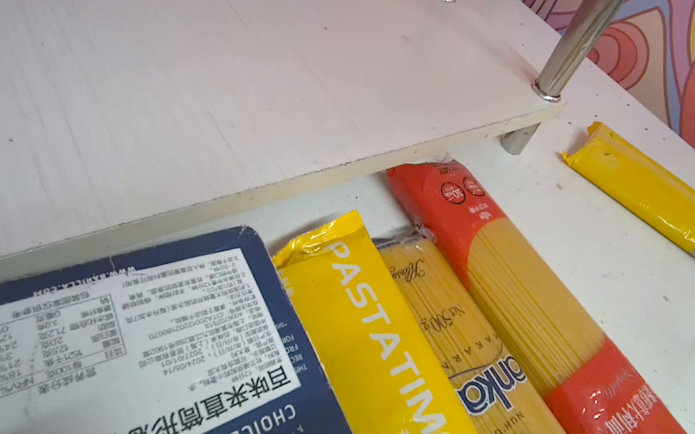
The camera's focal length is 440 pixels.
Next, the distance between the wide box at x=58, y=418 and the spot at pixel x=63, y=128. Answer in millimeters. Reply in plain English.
The distance separating the wide box at x=58, y=418 and the spot at pixel x=63, y=128 is roughly 141 millimeters.
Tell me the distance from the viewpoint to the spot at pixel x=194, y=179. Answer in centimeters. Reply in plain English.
The z-distance from the camera to the spot at pixel x=194, y=179 is 23.4 centimeters.
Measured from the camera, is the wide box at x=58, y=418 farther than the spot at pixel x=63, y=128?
no
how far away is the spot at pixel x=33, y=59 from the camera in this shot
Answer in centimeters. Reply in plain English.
In camera coordinates, the spot at pixel x=33, y=59 has a depth of 25.8 centimeters.
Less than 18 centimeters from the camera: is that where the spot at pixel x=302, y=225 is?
no
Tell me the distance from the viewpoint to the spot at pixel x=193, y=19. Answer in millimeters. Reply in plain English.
From the viewpoint of this photo, the spot at pixel x=193, y=19 is 322 millimeters away.
